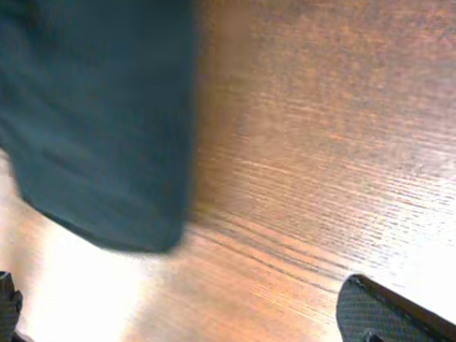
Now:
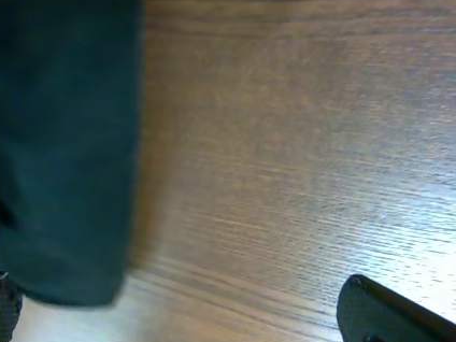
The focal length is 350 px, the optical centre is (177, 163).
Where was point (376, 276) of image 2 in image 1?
[406, 231]
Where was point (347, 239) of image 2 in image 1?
[378, 188]
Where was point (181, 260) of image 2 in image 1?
[203, 203]
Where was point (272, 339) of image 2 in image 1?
[288, 290]
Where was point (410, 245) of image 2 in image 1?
[447, 199]
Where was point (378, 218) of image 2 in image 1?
[413, 167]
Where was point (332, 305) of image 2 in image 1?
[352, 259]
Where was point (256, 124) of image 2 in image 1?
[291, 58]
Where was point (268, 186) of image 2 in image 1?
[298, 127]
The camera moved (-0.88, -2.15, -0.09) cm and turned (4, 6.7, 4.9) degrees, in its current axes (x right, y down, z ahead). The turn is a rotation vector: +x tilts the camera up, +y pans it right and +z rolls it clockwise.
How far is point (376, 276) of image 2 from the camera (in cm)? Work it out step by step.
Match in image 1: (406, 231)
Lens distortion: small
Without the rotation = (406, 231) rotated by (-4, -6.7, -4.9) degrees = (360, 234)
Parallax in y = 234 - 276 = -42 px
Pixels from centre = 234 - 163 = 71 px
Depth = (focal length · move down - pixels from centre · move ahead) / parallax = (350 · (-2.15) - 71 · (-0.09)) / (-42) = (-752.5 - (-6.39)) / (-42) = -746.11 / (-42) = 17.8 cm
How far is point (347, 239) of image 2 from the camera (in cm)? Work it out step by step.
Match in image 1: (378, 188)
Lens distortion: small
Without the rotation = (378, 188) rotated by (-4, -6.7, -4.9) degrees = (330, 196)
Parallax in y = 196 - 239 = -43 px
Pixels from centre = 196 - 163 = 33 px
Depth = (focal length · move down - pixels from centre · move ahead) / parallax = (350 · (-2.15) - 33 · (-0.09)) / (-43) = (-752.5 - (-2.97)) / (-43) = -749.53 / (-43) = 17.4 cm
